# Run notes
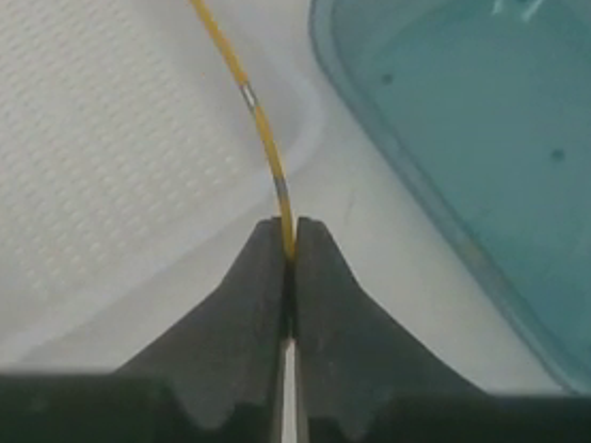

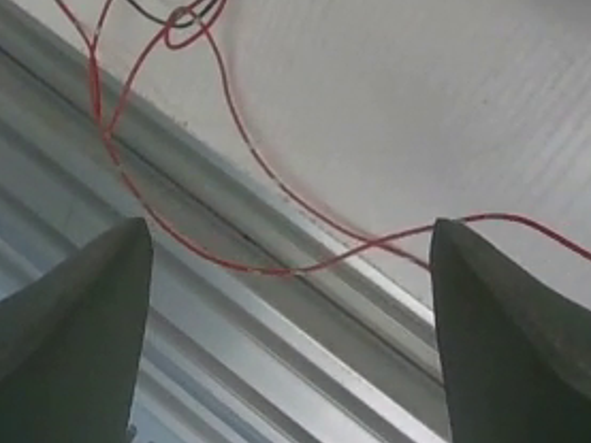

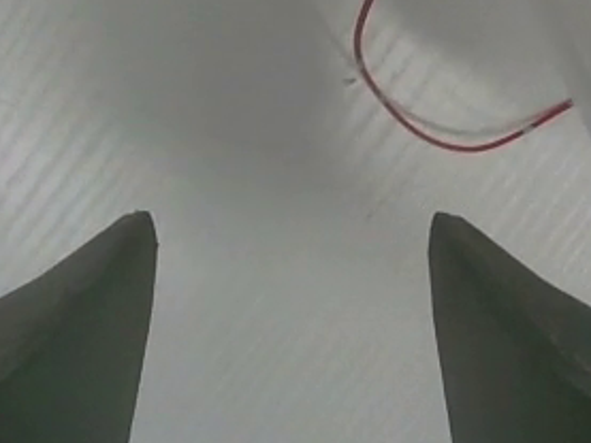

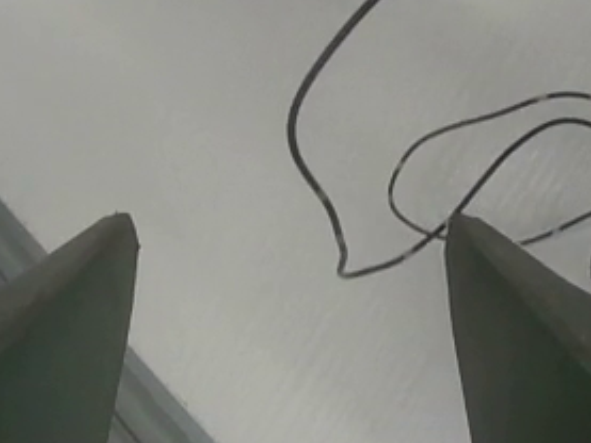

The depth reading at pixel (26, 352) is 93 millimetres.
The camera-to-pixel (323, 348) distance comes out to 290 millimetres.
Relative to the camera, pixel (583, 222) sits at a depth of 250 millimetres.
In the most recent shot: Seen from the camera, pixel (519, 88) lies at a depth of 263 millimetres.
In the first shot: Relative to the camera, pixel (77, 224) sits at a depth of 580 millimetres.
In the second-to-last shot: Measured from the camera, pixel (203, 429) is 232 millimetres away.
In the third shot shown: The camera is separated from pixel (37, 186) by 203 millimetres.
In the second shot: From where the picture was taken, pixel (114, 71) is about 303 millimetres away.
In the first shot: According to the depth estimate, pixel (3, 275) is 563 millimetres from the camera.
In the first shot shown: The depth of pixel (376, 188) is 589 millimetres.
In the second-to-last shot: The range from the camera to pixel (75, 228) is 208 millimetres.
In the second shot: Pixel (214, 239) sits 314 millimetres from the camera.
